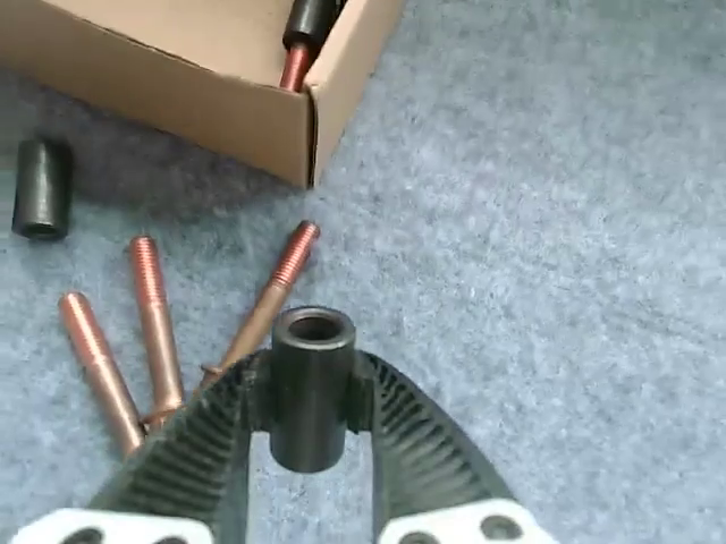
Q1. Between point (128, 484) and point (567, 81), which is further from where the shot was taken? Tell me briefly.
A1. point (567, 81)

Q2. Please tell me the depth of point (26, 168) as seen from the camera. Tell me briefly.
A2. It's 19.7 cm away.

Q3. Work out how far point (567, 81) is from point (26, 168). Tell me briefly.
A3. Best guess: 23.1 cm.

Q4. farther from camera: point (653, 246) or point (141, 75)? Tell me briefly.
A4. Probably point (653, 246).

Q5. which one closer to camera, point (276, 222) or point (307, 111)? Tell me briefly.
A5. Point (307, 111) is closer to the camera.

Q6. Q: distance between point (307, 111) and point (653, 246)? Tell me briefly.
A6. 15.7 cm

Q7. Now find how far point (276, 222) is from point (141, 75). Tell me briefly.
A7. Roughly 7.0 cm.

